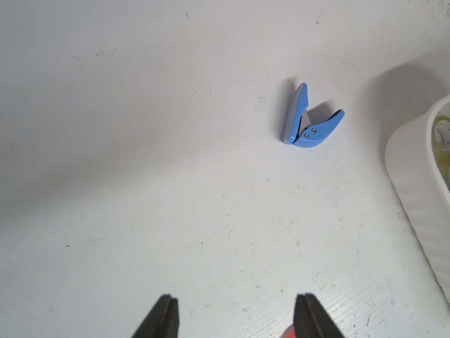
From where the picture was taken, the blue clip at pixel (305, 134) is about 10 in away.
The blue clip at pixel (305, 134) lies to the gripper's right.
